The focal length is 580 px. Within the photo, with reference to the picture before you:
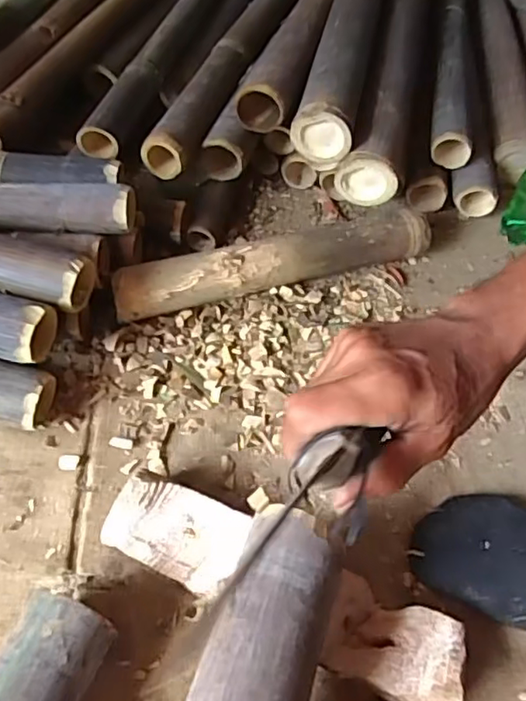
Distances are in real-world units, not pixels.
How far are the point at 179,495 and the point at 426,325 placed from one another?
0.287 metres

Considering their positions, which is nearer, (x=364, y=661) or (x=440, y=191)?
(x=364, y=661)

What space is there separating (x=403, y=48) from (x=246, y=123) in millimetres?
286

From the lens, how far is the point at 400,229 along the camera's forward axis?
2.394 feet

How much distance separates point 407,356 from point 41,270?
40.0 cm

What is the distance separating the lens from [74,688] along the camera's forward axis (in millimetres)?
451

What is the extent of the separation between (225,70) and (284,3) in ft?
1.424

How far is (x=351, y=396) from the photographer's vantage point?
313mm

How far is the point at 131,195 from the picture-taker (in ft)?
2.128

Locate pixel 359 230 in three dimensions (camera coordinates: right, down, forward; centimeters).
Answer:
(12.1, -15.6, 72.0)

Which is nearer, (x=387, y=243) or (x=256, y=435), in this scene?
(x=256, y=435)

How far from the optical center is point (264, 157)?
0.819 meters

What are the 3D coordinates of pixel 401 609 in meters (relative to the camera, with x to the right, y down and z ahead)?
(0.114, 0.209, 0.526)

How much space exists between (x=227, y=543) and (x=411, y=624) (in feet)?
0.533

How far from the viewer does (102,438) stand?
0.618 m

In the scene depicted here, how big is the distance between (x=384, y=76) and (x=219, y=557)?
645 millimetres

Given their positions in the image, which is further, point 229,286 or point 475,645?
point 229,286

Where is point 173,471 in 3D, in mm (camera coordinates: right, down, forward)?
(-90, 115, 600)

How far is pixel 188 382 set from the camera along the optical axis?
0.654m

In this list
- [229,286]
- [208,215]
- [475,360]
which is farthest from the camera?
[208,215]

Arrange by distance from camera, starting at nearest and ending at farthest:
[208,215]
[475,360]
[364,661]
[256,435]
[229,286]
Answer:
[475,360] < [364,661] < [256,435] < [229,286] < [208,215]

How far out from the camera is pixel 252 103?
0.732 meters

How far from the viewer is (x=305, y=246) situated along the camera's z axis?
702 mm
